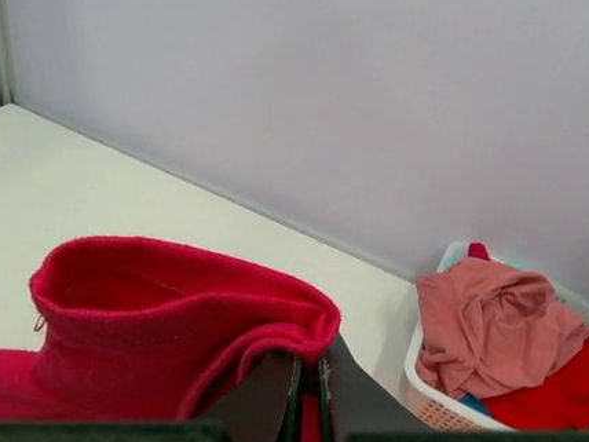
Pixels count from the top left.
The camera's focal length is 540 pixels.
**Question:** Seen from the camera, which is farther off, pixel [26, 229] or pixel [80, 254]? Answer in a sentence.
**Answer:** Given pixel [26, 229] and pixel [80, 254], the farther one from the lens is pixel [26, 229].

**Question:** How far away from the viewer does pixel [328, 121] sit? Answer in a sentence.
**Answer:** The range from the camera to pixel [328, 121] is 35.3 inches.

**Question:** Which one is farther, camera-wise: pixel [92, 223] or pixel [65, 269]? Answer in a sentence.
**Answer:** Of pixel [92, 223] and pixel [65, 269], the one sitting further away is pixel [92, 223].

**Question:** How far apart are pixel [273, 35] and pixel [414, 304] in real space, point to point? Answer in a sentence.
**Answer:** Pixel [273, 35] and pixel [414, 304] sit about 19.4 inches from each other.

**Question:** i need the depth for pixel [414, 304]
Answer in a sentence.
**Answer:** The camera sees pixel [414, 304] at a depth of 35.5 inches.

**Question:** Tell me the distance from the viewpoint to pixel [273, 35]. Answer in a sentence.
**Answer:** Pixel [273, 35] sits 33.9 inches from the camera.

